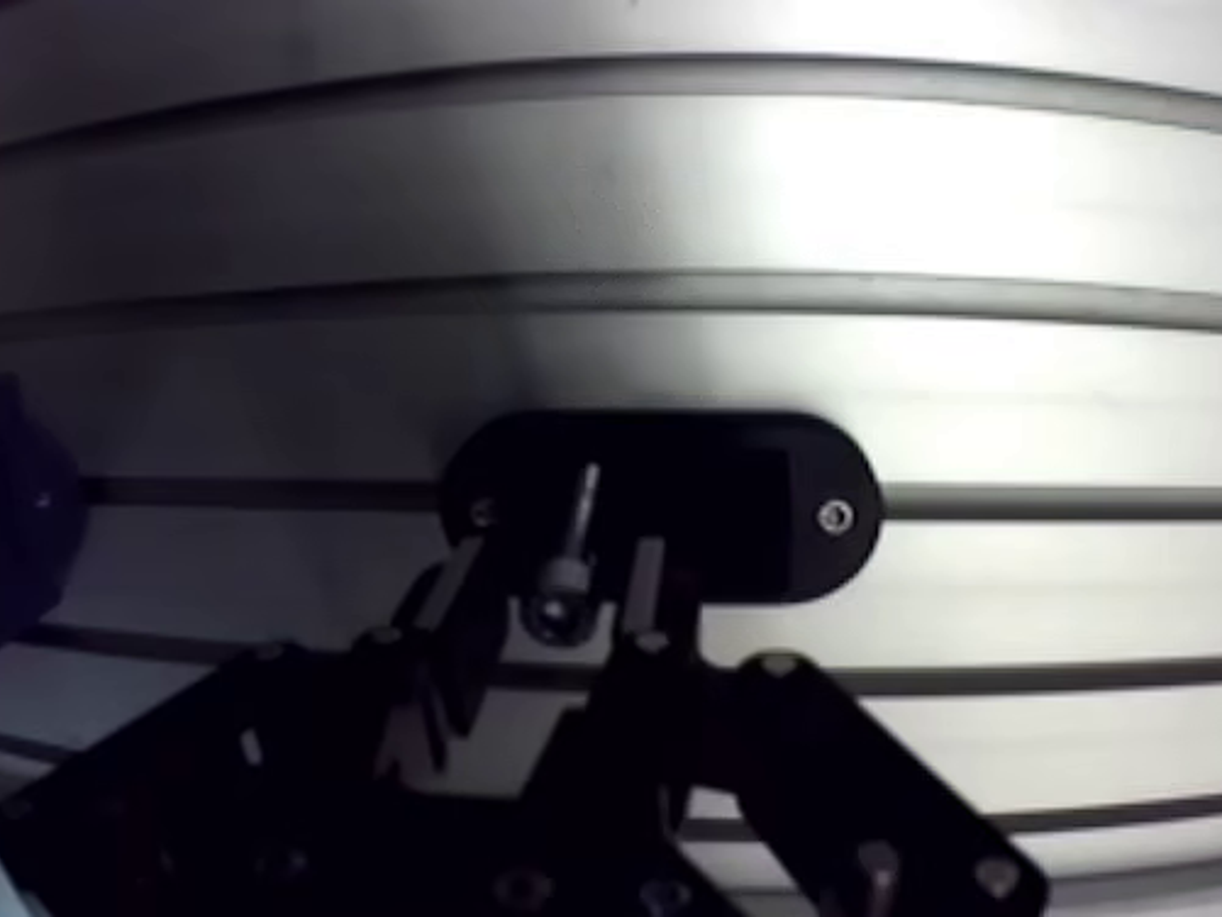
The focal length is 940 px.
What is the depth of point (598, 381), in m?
0.21
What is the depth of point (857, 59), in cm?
19.6
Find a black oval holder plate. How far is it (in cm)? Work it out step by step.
Pixel: (720, 481)
Endpoints: (440, 508), (881, 508)
Span in the image = 881 - 440 = 441 px
Actual span ~ 10.3 cm
Distance = focal length * actual span / span in the image = 940 * 10.3 / 441 = 22.0 cm
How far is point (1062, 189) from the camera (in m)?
0.20
